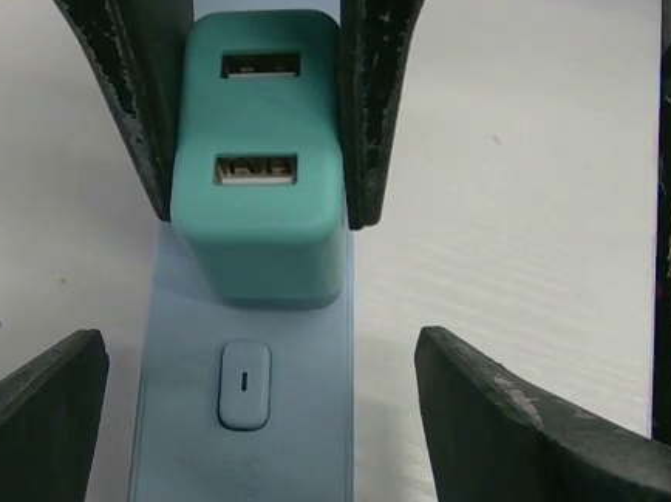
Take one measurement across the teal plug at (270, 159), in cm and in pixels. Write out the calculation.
True span ≈ 2.4 cm
Opposite edges: (175, 159), (340, 159)
Span in the image = 340 - 175 = 165 px
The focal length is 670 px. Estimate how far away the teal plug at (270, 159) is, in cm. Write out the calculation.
Distance = focal length * true span / span in the image = 670 * 2.4 / 165 = 9.7 cm
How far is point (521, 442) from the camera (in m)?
0.09
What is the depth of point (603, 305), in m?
0.19
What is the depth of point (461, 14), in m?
0.25
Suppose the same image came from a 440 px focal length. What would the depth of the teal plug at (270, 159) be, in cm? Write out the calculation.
Distance = focal length * true span / span in the image = 440 * 2.4 / 165 = 6.4 cm
